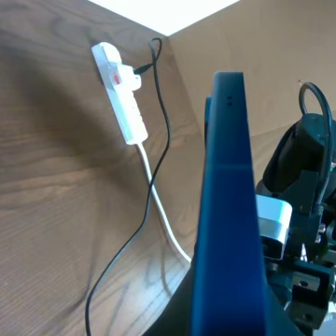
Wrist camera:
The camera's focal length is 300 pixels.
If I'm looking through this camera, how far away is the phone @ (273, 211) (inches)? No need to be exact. 6in
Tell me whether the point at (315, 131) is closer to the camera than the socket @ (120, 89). yes
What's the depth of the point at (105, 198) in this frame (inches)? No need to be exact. 21in
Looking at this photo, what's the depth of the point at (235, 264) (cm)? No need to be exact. 6cm
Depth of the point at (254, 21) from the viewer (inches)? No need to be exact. 34in
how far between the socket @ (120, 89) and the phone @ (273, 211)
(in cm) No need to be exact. 51cm
